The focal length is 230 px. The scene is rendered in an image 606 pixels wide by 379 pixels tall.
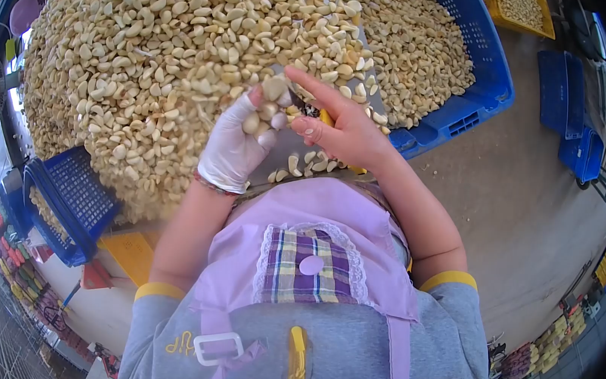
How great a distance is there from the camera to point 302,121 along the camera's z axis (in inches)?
8.82

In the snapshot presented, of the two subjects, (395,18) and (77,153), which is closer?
(77,153)

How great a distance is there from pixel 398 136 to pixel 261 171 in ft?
1.042

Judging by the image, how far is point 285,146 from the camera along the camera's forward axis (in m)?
0.426

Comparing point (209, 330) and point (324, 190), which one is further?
point (324, 190)

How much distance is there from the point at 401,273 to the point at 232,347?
16.6 cm

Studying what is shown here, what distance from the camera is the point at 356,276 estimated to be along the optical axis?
0.589ft

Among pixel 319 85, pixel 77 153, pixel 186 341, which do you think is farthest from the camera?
pixel 77 153

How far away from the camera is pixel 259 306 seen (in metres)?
0.178

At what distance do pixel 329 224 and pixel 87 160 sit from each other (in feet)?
1.611

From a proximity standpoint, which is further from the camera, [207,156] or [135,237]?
[135,237]

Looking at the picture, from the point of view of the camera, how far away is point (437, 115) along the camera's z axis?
471mm

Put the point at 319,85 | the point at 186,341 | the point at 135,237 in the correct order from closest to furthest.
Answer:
the point at 186,341, the point at 319,85, the point at 135,237

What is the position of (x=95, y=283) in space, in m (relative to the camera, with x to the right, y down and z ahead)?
(-2.423, 1.143, 1.756)

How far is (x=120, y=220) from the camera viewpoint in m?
0.456

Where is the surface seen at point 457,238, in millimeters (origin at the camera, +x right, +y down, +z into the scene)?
(232, 73, 286)

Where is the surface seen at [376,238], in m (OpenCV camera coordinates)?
(0.085, 0.056, 0.254)

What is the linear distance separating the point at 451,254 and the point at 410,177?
0.459ft

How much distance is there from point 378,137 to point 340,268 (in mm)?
144

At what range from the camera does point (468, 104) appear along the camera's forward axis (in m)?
0.424

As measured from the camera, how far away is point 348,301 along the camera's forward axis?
0.495 ft

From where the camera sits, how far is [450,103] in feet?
1.569

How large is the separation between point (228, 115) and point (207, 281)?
0.175 metres
